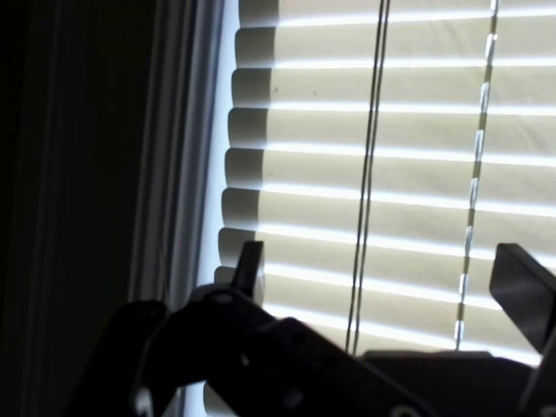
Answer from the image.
- farther object (the spot at pixel [534, 226] | the backlit blind at [316, 127]): The backlit blind at [316, 127].
- the spot at pixel [79, 209] depth value: 0.24 m.
- camera-nearest of the spot at pixel [447, 124] and the spot at pixel [63, 137]: The spot at pixel [447, 124].
- the spot at pixel [357, 31] z distance from camera: 0.21 m.
- the spot at pixel [410, 326] observed depth: 0.20 m.
- the spot at pixel [189, 231] depth from viewpoint: 0.23 m.
- distance between the backlit blind at [316, 127] and the spot at pixel [447, 124]: 0.06 m.
